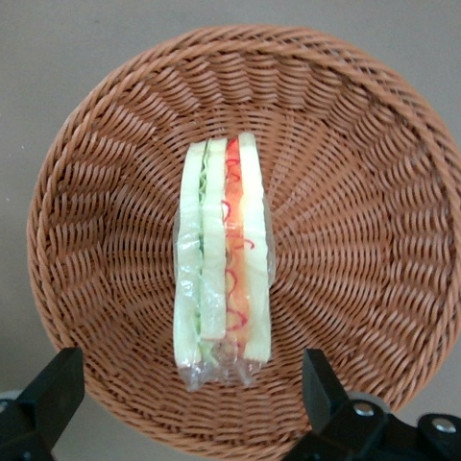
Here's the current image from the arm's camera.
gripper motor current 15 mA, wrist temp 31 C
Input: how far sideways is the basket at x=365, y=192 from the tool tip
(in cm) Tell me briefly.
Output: That's 11.6 centimeters right.
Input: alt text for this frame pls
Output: A wrapped sandwich lies in a woven wicker basket, with black gripper fingers at the bottom of the frame.
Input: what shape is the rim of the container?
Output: The rim is round, close to a circle.
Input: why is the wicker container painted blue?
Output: It isn't blue, the wicker is brown.
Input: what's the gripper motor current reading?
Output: 15 mA
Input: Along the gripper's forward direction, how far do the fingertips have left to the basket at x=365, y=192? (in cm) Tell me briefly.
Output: Looks like 11.9 centimeters.
